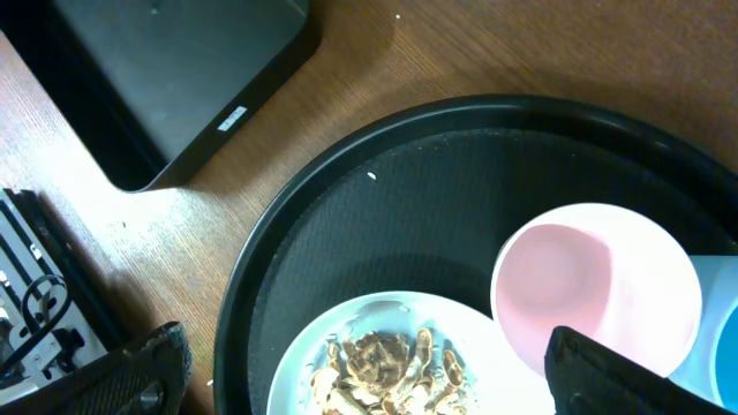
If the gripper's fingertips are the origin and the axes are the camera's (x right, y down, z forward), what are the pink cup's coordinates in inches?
(5.3, 0.2, 4.7)
